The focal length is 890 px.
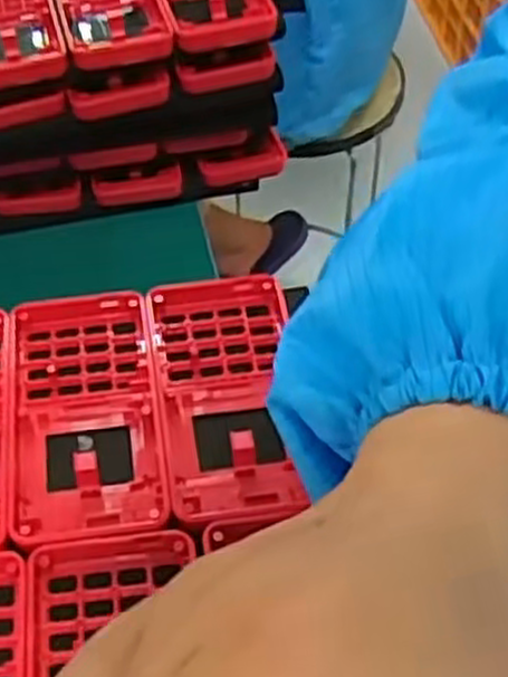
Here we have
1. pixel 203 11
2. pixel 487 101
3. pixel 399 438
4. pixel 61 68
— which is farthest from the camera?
pixel 203 11

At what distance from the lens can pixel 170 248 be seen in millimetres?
654

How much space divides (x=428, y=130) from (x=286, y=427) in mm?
125

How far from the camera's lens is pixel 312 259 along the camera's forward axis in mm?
1529

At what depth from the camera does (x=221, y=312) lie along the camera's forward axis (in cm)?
41.1

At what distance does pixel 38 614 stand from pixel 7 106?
1.060 feet

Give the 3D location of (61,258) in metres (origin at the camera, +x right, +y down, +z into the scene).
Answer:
(-0.141, -0.058, 0.644)

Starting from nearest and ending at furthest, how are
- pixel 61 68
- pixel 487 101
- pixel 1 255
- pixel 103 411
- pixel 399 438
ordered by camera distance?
pixel 399 438 < pixel 487 101 < pixel 103 411 < pixel 61 68 < pixel 1 255

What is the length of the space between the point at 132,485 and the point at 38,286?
34.5 centimetres

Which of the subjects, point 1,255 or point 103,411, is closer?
point 103,411

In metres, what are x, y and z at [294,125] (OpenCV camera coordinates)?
(0.045, -0.246, 1.053)

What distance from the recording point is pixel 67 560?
0.322m

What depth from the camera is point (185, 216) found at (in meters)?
0.633

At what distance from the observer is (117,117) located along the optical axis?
54.8cm

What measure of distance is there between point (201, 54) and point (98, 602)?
34.6 centimetres

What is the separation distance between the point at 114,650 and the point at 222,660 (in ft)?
0.117

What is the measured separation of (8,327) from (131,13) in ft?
0.877

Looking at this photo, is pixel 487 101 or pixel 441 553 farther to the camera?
pixel 487 101

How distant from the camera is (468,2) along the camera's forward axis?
1900mm

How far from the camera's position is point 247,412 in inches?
14.91

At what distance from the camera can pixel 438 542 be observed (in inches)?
7.14

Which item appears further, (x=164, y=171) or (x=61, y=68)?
(x=164, y=171)

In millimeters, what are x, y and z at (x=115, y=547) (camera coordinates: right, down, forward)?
(-51, 78, 324)
